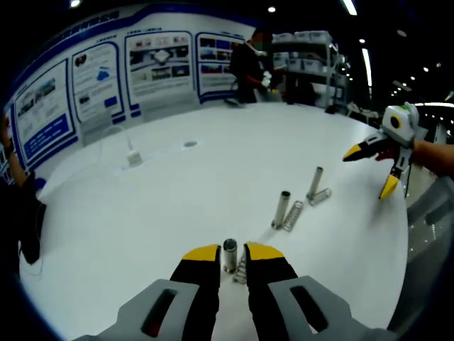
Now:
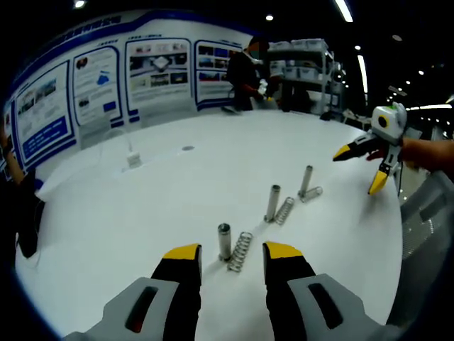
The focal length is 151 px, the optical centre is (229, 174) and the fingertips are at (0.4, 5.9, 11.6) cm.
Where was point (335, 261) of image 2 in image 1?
[341, 268]
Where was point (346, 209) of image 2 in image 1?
[355, 213]
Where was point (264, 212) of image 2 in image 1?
[272, 218]
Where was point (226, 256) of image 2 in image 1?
[232, 267]
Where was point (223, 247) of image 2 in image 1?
[228, 259]
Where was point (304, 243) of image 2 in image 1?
[311, 250]
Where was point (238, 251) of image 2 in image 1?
[244, 262]
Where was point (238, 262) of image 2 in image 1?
[244, 273]
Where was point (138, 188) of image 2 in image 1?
[139, 189]
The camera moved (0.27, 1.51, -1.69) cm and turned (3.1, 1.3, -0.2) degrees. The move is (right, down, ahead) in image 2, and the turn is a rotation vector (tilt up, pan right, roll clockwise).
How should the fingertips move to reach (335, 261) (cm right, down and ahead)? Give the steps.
Match in image 1: (341, 268)
Lens distortion: too large to triangulate
Depth ≈ 13.1 cm
Right of the camera ≈ 13.5 cm
Down from the camera ≈ 11.1 cm
Offset = (right, down, depth) - fingertips = (13.5, 11.1, 13.1) - (0.4, 5.9, 11.6) = (13.1, 5.2, 1.5) cm
Would closing now pinch that exact spot? no
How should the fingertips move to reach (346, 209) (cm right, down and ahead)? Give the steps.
Match in image 1: (355, 213)
Lens distortion: too large to triangulate
Depth ≈ 20.6 cm
Right of the camera ≈ 21.2 cm
Down from the camera ≈ 6.4 cm
Offset = (right, down, depth) - fingertips = (21.2, 6.4, 20.6) - (0.4, 5.9, 11.6) = (20.8, 0.5, 9.0) cm
Would closing now pinch that exact spot? no
